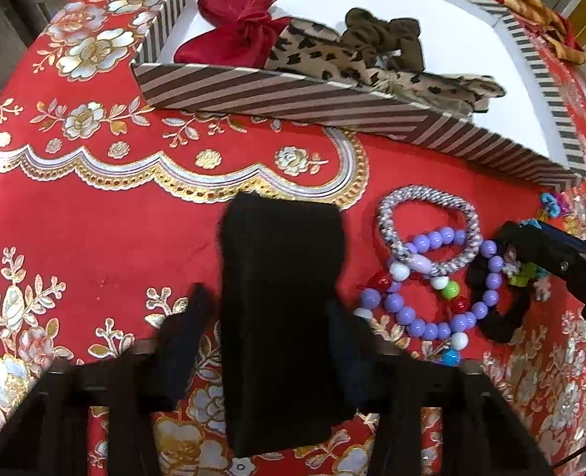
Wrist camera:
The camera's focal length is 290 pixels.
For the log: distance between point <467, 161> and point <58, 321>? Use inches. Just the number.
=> 10.1
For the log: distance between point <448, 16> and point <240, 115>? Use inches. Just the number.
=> 10.1
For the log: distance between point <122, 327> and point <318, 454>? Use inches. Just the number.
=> 4.5
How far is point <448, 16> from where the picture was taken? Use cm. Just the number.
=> 20.8
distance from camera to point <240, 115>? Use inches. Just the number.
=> 5.9
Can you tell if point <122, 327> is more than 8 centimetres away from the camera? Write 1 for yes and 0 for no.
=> 1
